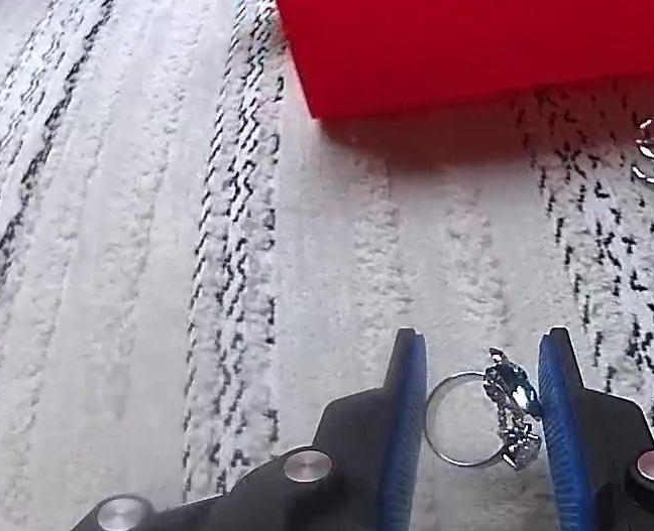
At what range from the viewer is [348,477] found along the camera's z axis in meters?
0.085

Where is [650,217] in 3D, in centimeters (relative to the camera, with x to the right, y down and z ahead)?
(9.2, -1.3, 16.1)

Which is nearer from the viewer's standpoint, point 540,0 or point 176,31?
point 540,0

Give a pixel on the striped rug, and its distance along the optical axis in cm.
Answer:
(71, 281), 20.1 cm

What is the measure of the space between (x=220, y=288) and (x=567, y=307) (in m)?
0.099

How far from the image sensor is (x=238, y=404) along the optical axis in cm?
16.1

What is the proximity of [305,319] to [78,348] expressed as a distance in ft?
0.247

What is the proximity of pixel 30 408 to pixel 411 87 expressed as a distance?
16.0cm

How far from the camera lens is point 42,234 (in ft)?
0.714

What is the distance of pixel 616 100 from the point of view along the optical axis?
7.43 inches

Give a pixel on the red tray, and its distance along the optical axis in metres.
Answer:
(575, 39), 0.176 metres

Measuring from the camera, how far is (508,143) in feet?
0.620

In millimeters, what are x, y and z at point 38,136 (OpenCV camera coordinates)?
(-133, -53, 256)

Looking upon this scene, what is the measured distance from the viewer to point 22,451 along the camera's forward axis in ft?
0.548

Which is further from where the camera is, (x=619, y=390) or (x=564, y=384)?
(x=619, y=390)

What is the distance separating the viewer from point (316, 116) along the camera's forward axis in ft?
0.678

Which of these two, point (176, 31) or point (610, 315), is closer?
point (610, 315)

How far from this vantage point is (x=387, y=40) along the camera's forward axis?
0.180 m

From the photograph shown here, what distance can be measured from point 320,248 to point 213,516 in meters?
0.114
